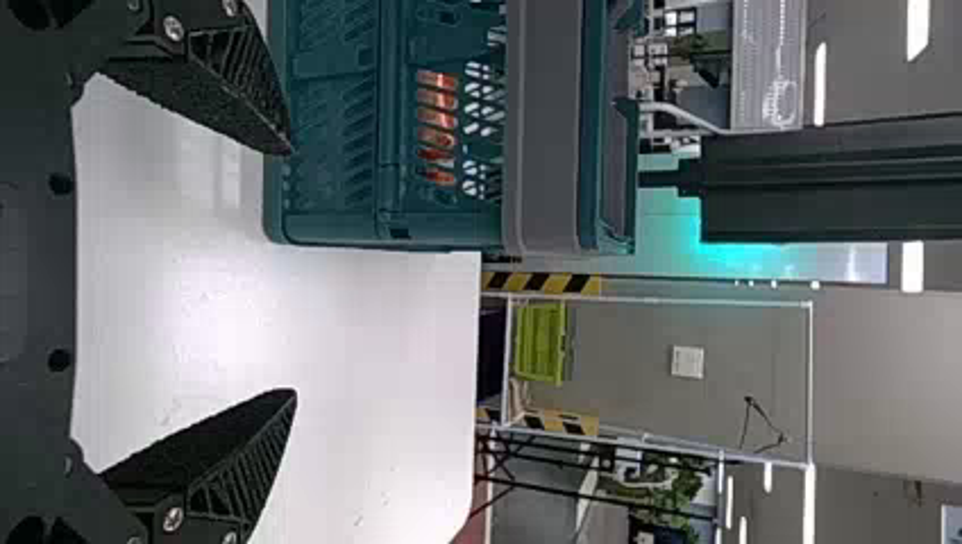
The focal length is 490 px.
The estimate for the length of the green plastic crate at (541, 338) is 31 centimetres.
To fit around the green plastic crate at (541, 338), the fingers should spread 20 centimetres.
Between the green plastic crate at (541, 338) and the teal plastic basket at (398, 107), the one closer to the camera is the teal plastic basket.
